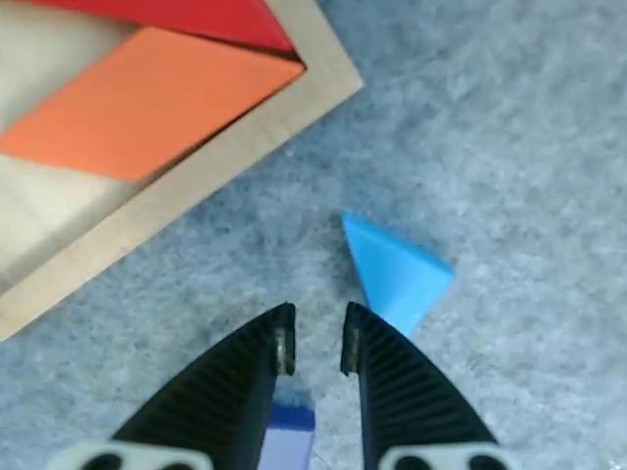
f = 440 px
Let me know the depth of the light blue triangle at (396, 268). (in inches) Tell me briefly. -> The camera sees the light blue triangle at (396, 268) at a depth of 4.6 inches.
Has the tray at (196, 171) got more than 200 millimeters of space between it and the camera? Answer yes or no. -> No.
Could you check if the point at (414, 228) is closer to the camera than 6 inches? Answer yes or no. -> Yes.
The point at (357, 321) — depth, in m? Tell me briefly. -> The z-distance from the camera to the point at (357, 321) is 0.114 meters.
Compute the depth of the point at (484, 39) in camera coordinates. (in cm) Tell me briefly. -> Looking through the camera, the point at (484, 39) is about 10.6 centimeters away.
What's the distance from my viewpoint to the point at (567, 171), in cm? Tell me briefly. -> The point at (567, 171) has a depth from the camera of 11.9 centimeters.
